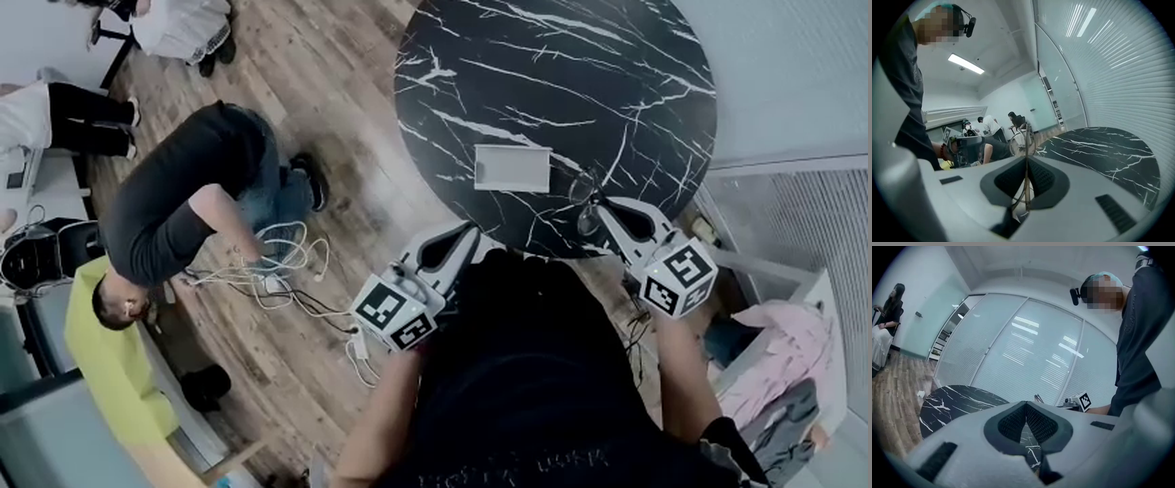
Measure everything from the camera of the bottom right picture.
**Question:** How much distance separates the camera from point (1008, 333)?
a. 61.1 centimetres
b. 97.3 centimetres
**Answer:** b.

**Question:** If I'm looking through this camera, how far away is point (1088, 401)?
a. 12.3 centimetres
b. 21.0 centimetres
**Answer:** b.

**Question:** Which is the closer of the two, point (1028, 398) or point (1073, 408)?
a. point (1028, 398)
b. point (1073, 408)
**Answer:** b.

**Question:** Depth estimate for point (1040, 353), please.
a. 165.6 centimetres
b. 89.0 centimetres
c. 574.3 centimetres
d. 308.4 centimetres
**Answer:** b.

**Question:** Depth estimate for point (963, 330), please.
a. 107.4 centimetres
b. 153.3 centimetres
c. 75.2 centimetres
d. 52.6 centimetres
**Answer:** a.

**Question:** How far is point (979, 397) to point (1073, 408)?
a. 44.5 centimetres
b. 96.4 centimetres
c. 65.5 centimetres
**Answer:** c.

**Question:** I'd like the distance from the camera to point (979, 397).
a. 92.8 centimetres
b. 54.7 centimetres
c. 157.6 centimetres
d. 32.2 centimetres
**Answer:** b.

